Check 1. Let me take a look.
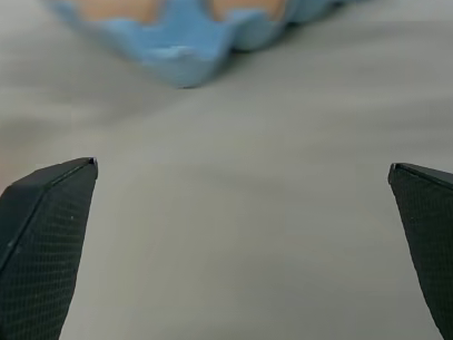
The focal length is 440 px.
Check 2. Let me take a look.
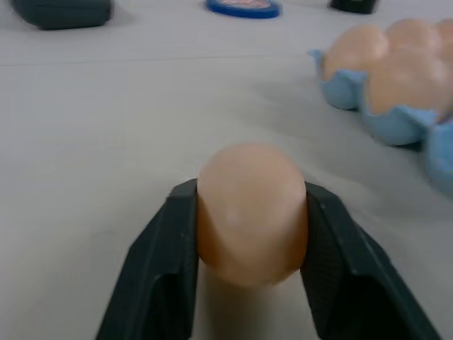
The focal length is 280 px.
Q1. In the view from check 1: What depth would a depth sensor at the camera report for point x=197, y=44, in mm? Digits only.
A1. 224

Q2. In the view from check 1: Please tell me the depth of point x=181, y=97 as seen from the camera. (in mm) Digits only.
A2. 229

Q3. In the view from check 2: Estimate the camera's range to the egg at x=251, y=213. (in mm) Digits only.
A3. 76

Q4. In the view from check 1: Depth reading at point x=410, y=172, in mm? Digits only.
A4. 98

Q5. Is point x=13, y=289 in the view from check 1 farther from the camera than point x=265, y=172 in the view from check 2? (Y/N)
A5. N

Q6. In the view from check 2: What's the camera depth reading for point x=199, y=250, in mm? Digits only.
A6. 84

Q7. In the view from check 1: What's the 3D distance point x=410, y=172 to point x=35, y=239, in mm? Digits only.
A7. 77

